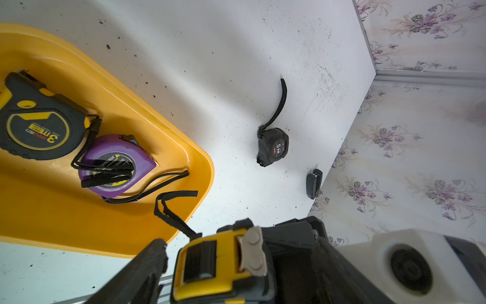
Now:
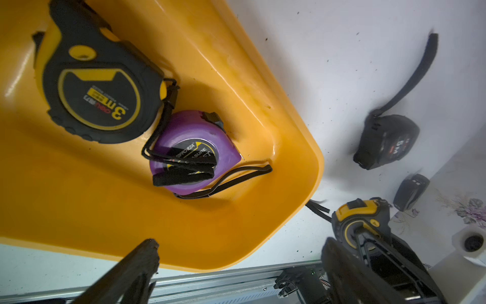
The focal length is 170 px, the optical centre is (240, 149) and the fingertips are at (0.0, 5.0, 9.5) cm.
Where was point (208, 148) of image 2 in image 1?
[126, 158]
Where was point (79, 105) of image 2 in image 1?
[21, 135]
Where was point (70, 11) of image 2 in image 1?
[18, 81]
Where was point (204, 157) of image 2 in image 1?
[124, 165]
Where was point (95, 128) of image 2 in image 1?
[33, 149]
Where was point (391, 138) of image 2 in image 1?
[271, 143]
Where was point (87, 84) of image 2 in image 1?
[29, 122]
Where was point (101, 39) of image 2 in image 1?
[40, 95]
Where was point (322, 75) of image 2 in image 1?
[214, 105]
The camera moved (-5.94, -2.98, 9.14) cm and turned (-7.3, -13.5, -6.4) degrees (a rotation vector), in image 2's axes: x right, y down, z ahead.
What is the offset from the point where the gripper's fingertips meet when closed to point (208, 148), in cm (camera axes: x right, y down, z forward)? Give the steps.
Match in image 1: (126, 158)
Lens distortion: small
With the camera's turn undone = (126, 158) rotated by (7.3, 13.5, 6.4) degrees = (177, 127)
Shift in x = 177 − 208 = -31 px
Pixels from centre = 177 − 240 = -63 px
Depth = (focal length × move right − pixels from centre × move ahead) / shift = (170 × (-5.94) − (-63) × 9.14) / (-31) = (-1009.8 − (-575.82)) / (-31) = -433.98 / (-31) = 14.0 cm
Right of the camera = (x − centre x) × depth / focal length = (208 − 240) × 14.0 / 170 = -2.6 cm
Down from the camera = (y − centre y) × depth / focal length = (148 − 149) × 14.0 / 170 = -0.1 cm
Offset = (right, down, depth) − fingertips = (-2.6, -0.1, 14.0) − (0.0, 5.0, 9.5) = (-2.6, -5.1, 4.5) cm
Between the fingers? no
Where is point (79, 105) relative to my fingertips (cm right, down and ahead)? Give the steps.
Match in image 1: (21, 135)
Lens distortion: small
With the camera's turn undone = (21, 135) rotated by (7.3, 13.5, 6.4) degrees = (104, 100)
Shift in x = 104 − 79 = 25 px
Pixels from centre = 104 − 240 = -136 px
Depth = (focal length × move right − pixels from centre × move ahead) / shift = (170 × (-5.94) − (-136) × 9.14) / 25 = (-1009.8 − (-1243.04)) / 25 = 233.24 / 25 = 9.3 cm
Right of the camera = (x − centre x) × depth / focal length = (79 − 240) × 9.3 / 170 = -8.8 cm
Down from the camera = (y − centre y) × depth / focal length = (105 − 149) × 9.3 / 170 = -2.4 cm
Offset = (right, down, depth) − fingertips = (-8.8, -2.4, 9.3) − (0.0, 5.0, 9.5) = (-8.8, -7.4, -0.2) cm
Between the fingers? no
